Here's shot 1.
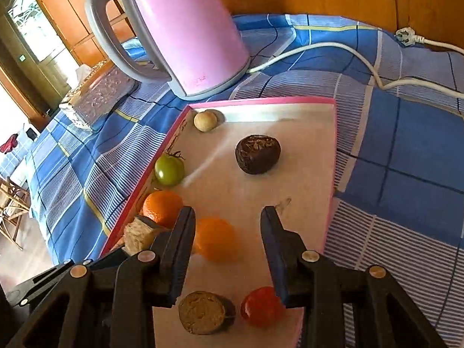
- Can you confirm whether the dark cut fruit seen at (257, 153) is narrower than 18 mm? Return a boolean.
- false
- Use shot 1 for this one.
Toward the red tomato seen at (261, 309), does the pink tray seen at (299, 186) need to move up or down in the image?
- down
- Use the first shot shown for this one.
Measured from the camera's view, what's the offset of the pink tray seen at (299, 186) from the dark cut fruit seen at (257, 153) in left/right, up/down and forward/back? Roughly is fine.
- right: 36 mm, down: 29 mm and back: 14 mm
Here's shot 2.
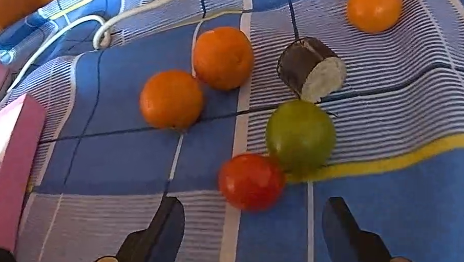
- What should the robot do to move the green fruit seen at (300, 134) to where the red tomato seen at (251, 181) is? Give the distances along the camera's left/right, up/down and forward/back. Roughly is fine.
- left: 21 mm, down: 20 mm and back: 3 mm
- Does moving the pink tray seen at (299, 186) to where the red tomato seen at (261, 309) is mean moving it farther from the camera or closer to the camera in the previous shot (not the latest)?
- closer
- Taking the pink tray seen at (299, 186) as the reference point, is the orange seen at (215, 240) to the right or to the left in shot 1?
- left
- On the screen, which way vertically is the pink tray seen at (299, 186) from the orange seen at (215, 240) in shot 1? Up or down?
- up
